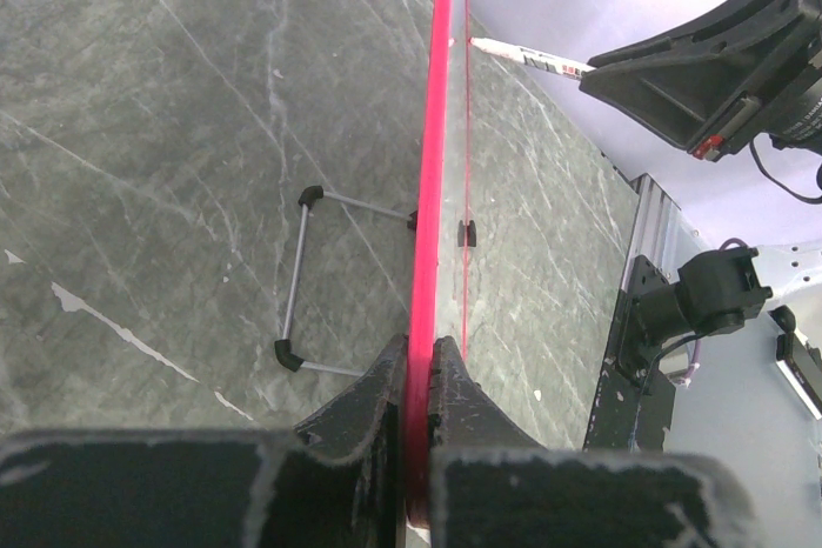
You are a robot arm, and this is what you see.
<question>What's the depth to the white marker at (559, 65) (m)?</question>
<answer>0.326</answer>
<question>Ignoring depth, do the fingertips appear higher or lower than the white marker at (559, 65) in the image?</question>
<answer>lower</answer>
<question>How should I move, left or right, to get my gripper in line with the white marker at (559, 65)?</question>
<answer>right</answer>
